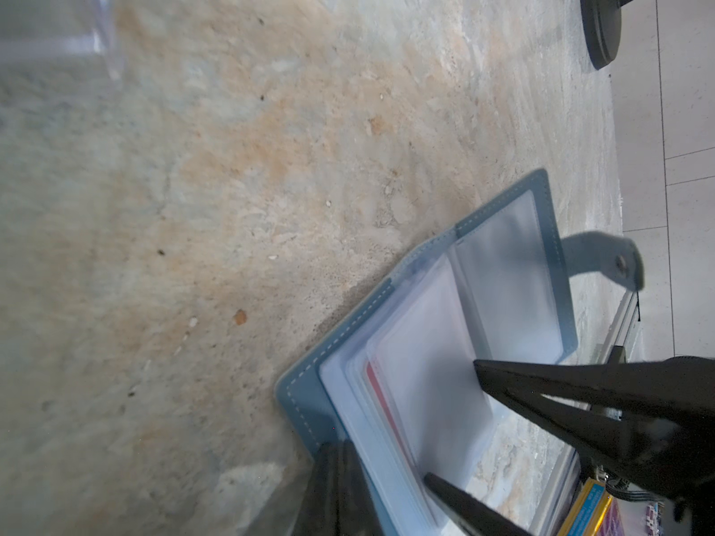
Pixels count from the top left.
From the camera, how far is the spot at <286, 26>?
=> about 10 cm
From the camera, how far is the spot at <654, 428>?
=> about 11 cm
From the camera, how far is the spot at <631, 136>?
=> about 52 cm
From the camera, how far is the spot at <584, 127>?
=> about 36 cm
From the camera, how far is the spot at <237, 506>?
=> about 8 cm
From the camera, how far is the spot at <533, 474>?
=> about 22 cm
